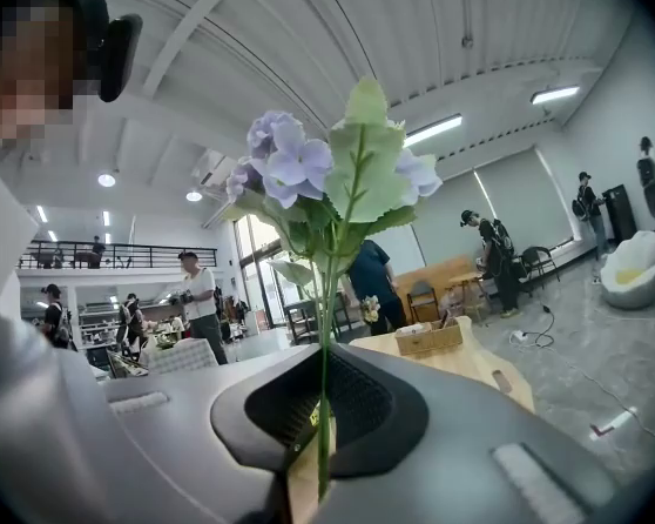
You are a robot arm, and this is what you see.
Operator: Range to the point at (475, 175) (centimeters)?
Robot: 282 centimeters
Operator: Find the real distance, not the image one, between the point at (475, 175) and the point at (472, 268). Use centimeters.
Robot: 195 centimeters
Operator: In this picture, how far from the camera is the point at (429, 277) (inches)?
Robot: 123 inches
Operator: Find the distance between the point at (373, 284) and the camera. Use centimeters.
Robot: 178 centimeters
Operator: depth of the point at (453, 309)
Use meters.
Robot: 2.72 meters
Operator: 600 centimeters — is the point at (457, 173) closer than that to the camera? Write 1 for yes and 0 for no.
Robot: 1
